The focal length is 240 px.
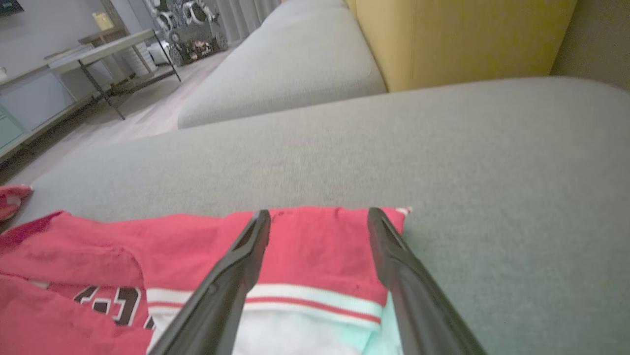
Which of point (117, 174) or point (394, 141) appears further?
point (117, 174)

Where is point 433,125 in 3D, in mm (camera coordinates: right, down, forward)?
(139, -85, 284)

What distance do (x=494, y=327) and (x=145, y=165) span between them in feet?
1.471

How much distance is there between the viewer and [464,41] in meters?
0.428

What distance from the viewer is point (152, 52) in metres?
2.951

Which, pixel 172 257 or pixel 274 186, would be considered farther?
pixel 274 186

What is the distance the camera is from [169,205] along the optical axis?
0.276m

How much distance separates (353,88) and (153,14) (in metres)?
3.570

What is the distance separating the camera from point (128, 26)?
2899 mm

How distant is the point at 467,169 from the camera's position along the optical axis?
0.738 ft

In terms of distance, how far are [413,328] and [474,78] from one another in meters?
0.565

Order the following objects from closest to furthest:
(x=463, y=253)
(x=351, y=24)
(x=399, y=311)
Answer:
1. (x=399, y=311)
2. (x=463, y=253)
3. (x=351, y=24)

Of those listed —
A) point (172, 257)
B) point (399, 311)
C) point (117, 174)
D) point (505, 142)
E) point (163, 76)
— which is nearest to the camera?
point (399, 311)

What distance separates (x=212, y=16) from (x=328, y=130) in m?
3.407

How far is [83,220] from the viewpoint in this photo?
0.852 ft

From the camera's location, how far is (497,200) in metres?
0.195

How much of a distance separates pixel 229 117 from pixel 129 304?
0.506 metres

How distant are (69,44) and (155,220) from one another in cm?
341.7

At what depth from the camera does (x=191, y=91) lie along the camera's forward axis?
6.478 feet

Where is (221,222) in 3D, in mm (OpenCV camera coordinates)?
(-81, 21, 210)

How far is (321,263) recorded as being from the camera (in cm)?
16.8

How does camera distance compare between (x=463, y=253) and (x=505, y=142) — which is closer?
(x=463, y=253)

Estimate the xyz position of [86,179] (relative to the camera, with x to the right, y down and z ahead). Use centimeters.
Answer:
(-37.6, -3.0, 38.7)
